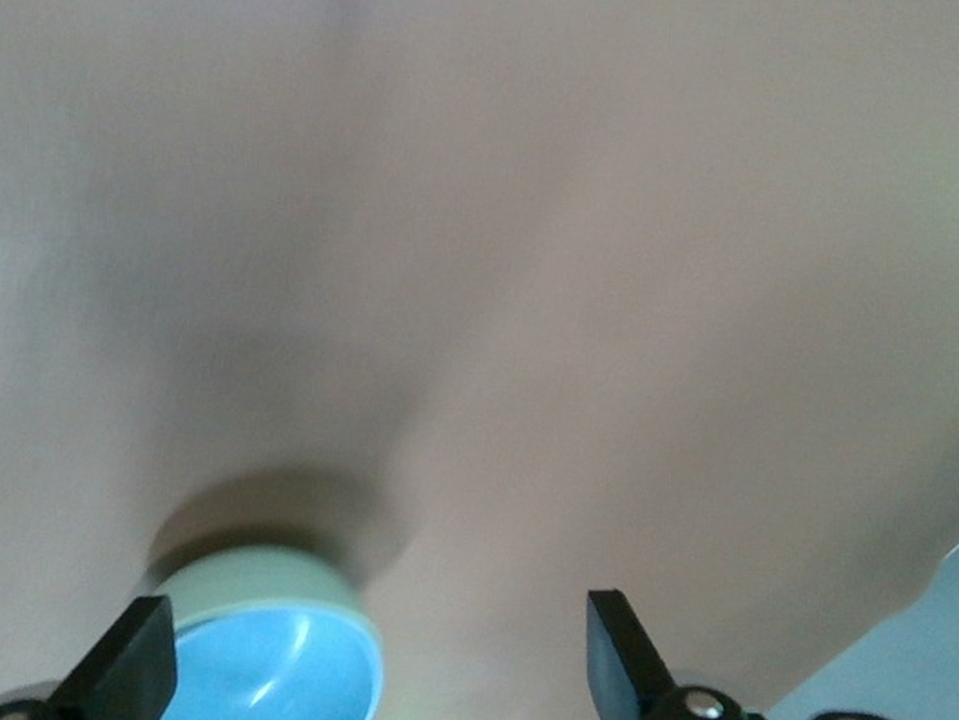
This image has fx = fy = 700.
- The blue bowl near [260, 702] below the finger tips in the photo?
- Yes.
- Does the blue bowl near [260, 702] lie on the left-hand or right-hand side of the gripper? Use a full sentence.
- From the hand's current position, the blue bowl near [260, 702] is to the left.
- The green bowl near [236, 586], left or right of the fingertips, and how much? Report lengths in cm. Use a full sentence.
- The lateral offset of the green bowl near [236, 586] from the gripper fingertips is 8.0 cm to the left.
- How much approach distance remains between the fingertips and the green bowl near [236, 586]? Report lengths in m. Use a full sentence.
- Counting only the direction the gripper points, the green bowl near [236, 586] is ahead of the jaw tips by 0.161 m.
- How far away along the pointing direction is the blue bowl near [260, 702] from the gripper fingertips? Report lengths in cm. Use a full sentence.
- Ignoring sideways offset, the blue bowl near [260, 702] is ahead of the fingertips along the tool axis by 22.2 cm.
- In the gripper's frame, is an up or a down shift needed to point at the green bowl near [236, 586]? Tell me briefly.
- You'd move down.
